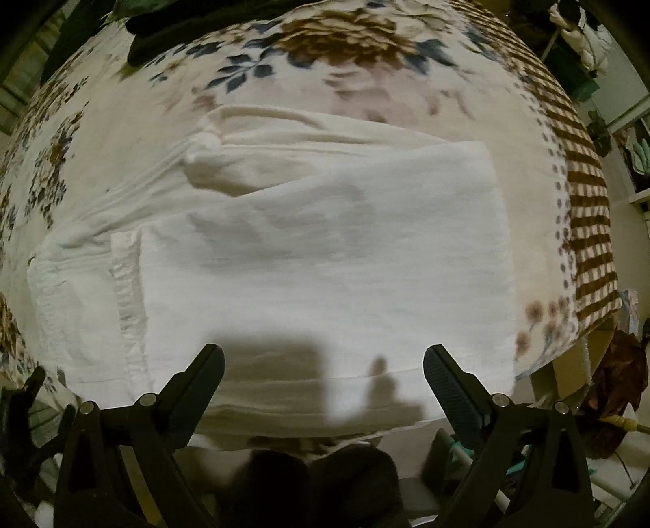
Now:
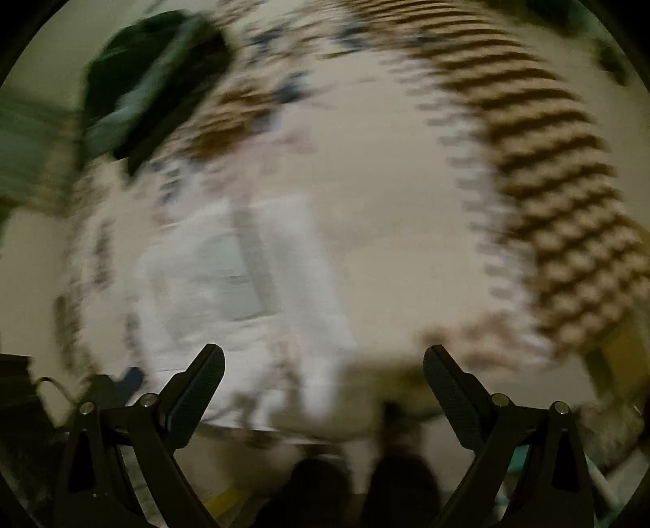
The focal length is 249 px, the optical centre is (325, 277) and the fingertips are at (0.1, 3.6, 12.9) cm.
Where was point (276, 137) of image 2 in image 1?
[432, 83]
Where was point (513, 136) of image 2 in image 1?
[579, 182]
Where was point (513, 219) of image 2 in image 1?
[573, 237]
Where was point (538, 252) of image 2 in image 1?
[580, 264]
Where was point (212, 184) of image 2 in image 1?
[334, 90]
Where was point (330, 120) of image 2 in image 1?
[481, 101]
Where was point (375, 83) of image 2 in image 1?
[509, 93]
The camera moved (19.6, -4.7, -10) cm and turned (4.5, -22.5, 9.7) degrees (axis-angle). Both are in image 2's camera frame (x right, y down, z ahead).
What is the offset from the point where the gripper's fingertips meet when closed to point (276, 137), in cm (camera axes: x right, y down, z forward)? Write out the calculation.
Same point in image 1: (432, 83)
Lens distortion: too large to triangulate
Estimated depth ≈ 25.1 cm
Right of the camera ≈ -5.7 cm
Down from the camera ≈ -16.1 cm
From the fingertips = (right, down, depth) - fingertips = (-5.7, -16.1, 25.1) - (0.1, 3.6, 12.9) = (-5.8, -19.7, 12.2) cm
Between the fingers? no
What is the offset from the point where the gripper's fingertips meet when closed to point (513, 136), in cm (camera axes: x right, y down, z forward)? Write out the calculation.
Same point in image 1: (579, 182)
Lens distortion: too large to triangulate
Estimated depth ≈ 15.8 cm
Right of the camera ≈ 18.1 cm
Down from the camera ≈ -13.5 cm
From the fingertips = (right, down, depth) - fingertips = (18.1, -13.5, 15.8) - (0.1, 3.6, 12.9) = (18.0, -17.1, 2.9) cm
Between the fingers? no
